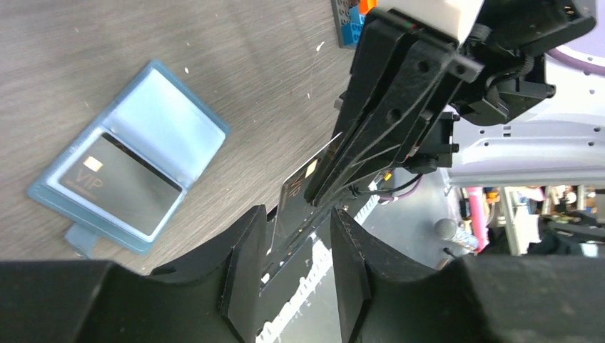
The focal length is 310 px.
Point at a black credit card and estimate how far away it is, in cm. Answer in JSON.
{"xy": [110, 176], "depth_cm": 26.0}
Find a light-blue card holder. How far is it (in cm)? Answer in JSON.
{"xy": [158, 121], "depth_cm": 28.8}
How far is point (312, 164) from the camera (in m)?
0.21
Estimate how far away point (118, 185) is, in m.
0.26
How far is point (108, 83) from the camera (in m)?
0.27
